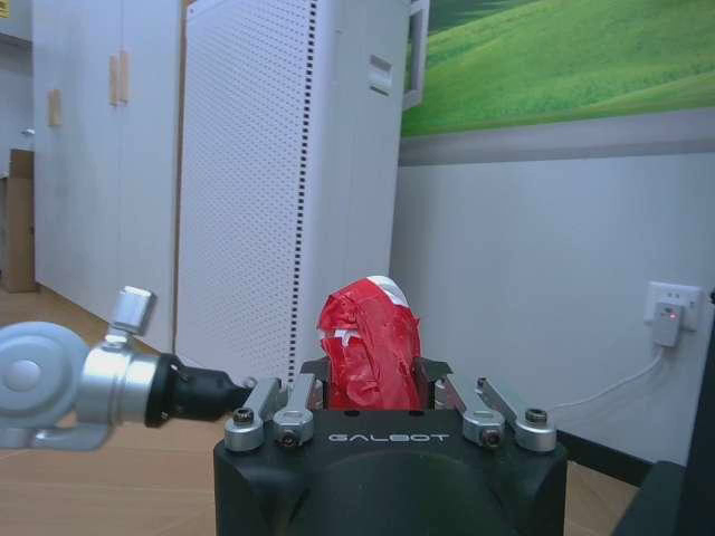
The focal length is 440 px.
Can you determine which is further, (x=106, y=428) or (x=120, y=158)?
(x=120, y=158)

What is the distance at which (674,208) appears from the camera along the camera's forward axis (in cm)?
86.0

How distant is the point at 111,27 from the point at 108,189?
559 millimetres

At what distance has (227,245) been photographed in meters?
1.068

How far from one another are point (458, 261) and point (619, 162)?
0.437 meters

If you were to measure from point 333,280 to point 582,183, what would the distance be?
59.6 cm

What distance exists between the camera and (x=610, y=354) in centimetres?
94.7

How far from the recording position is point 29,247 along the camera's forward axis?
243.7 cm

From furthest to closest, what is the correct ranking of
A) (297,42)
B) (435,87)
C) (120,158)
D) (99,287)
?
(99,287) → (120,158) → (435,87) → (297,42)

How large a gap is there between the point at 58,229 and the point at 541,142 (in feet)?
6.895

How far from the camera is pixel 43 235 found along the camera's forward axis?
7.376 feet

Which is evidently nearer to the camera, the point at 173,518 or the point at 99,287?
the point at 173,518

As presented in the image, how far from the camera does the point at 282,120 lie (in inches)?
35.74

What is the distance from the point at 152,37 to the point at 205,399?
1.284 meters

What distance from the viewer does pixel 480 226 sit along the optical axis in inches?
44.94

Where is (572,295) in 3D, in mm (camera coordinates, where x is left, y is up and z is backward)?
(-503, -54, -995)

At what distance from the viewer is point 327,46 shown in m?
0.852

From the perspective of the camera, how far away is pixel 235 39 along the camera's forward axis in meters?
1.016

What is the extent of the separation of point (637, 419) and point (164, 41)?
1536 mm

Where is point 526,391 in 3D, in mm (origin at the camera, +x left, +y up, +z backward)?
(-429, -295, -1073)

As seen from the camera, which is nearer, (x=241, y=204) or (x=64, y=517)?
(x=64, y=517)

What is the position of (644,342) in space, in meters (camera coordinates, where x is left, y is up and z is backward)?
(-0.608, -0.147, -0.904)

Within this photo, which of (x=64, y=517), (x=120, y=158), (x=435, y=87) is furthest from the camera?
(x=120, y=158)
